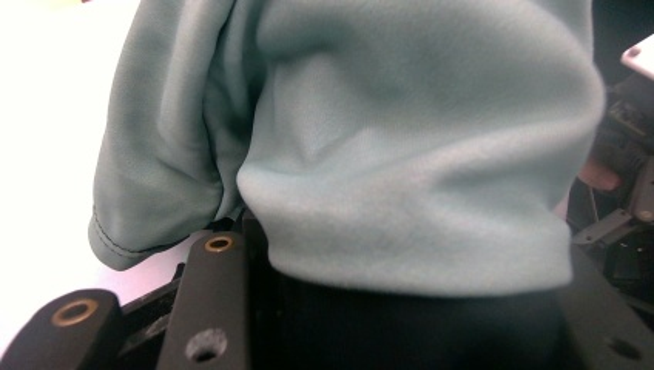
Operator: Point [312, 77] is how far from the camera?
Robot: Roughly 6.9 cm.
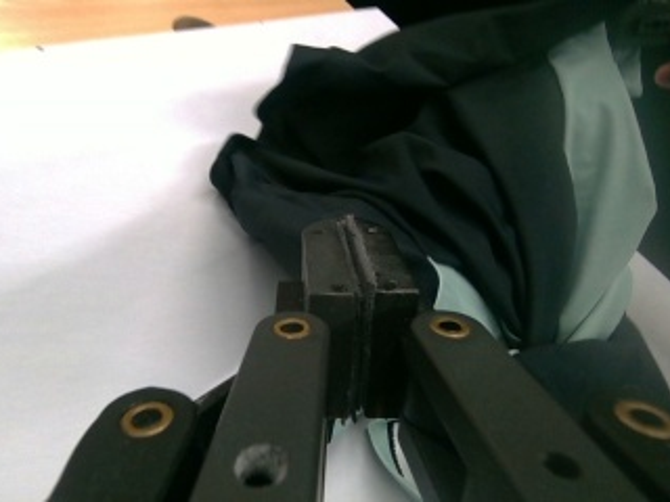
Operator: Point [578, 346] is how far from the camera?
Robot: Roughly 24.4 cm.
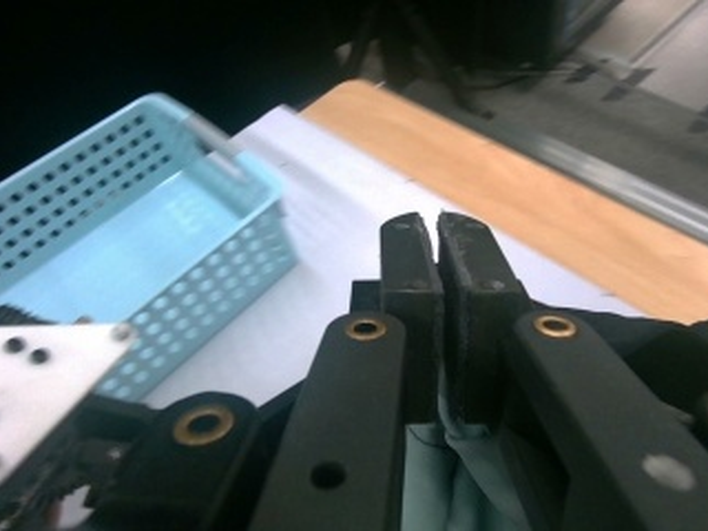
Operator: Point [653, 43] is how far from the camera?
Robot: Roughly 157.2 cm.
